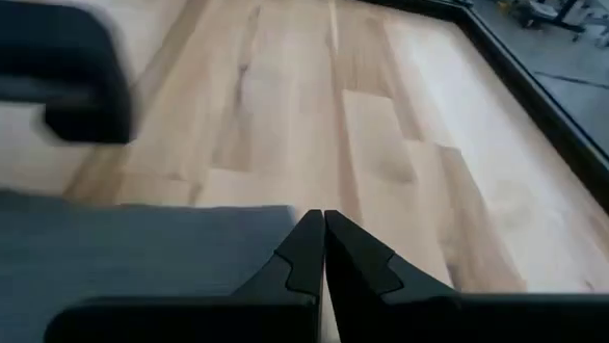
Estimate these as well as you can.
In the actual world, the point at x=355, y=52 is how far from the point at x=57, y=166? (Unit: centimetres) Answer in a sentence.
Taking depth into account, the point at x=355, y=52 and the point at x=57, y=166 are 27.2 cm apart.

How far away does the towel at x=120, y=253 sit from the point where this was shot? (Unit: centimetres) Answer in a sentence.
The photo places the towel at x=120, y=253 at a depth of 13.8 cm.

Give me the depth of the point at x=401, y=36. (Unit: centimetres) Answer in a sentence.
The distance between the lens and the point at x=401, y=36 is 39.3 cm.

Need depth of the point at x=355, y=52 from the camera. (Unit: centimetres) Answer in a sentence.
The z-distance from the camera to the point at x=355, y=52 is 33.7 cm.

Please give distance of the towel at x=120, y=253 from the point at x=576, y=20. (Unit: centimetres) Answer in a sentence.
The segment joining the towel at x=120, y=253 and the point at x=576, y=20 has a length of 424.5 cm.

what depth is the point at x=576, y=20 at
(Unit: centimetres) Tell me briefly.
The depth of the point at x=576, y=20 is 316.3 cm.

